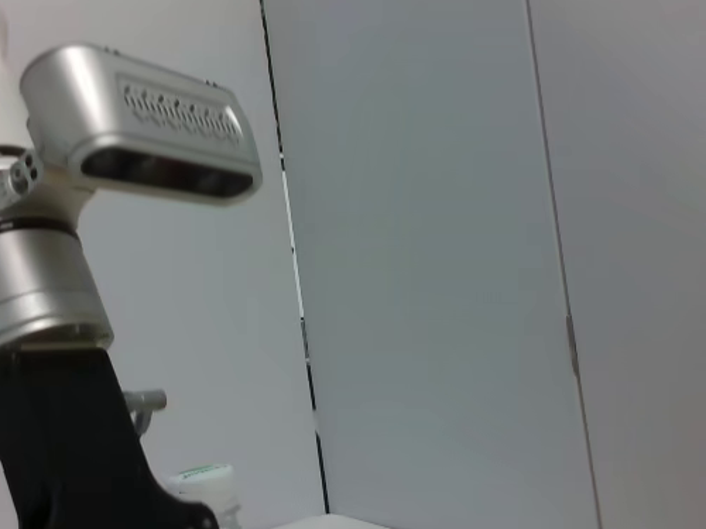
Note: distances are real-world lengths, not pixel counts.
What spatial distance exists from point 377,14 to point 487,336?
13.09 inches

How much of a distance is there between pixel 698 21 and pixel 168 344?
611mm

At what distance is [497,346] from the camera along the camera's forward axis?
2.425 feet

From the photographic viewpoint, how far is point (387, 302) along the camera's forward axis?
86.6 centimetres

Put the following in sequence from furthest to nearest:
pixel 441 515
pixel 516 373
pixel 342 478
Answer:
pixel 342 478
pixel 441 515
pixel 516 373

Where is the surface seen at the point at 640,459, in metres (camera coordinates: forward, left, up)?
(0.627, -0.209, -0.142)

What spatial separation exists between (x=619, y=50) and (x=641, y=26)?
2.3 cm

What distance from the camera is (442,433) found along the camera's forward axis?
81.3cm

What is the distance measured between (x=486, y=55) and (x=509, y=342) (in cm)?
24.2

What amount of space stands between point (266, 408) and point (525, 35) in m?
0.512

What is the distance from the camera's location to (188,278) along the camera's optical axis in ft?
3.095

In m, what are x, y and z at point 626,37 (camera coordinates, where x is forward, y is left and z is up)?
(0.603, -0.190, 0.159)

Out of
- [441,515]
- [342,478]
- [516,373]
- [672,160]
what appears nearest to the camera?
[672,160]

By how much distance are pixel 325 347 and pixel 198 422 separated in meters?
0.163

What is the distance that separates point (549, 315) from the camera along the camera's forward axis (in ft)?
2.250

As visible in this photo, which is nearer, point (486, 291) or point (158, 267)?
point (486, 291)

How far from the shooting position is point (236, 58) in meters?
0.994

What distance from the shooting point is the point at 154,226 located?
3.051 feet

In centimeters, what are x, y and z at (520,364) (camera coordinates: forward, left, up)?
(71.8, -14.0, -8.4)

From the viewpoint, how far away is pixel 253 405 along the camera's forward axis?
968 millimetres

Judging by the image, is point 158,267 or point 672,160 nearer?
point 672,160

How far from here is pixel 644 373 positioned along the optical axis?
0.617 metres

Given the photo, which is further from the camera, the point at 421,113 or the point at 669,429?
the point at 421,113
